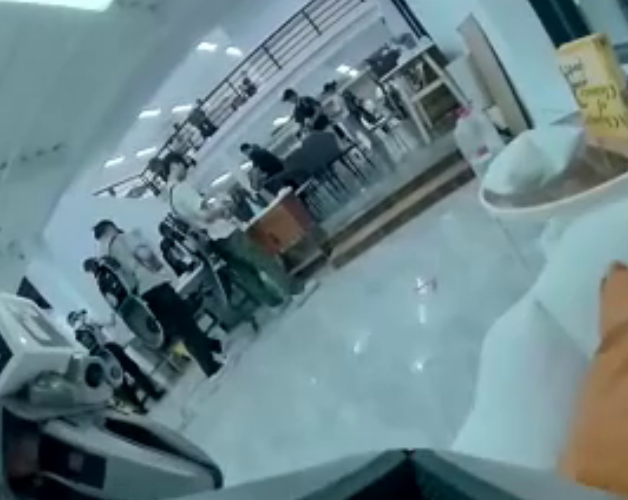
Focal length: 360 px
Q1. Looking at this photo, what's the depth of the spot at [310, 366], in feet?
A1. around 6 ft

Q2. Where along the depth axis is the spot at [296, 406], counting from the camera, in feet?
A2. around 5 ft

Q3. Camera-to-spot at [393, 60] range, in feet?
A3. around 10 ft

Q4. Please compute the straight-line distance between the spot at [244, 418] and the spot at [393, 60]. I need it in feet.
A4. around 10 ft

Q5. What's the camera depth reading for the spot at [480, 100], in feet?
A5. around 9 ft

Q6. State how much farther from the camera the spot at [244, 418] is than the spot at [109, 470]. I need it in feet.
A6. around 6 ft

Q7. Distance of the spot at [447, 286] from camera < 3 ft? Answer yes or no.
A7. no

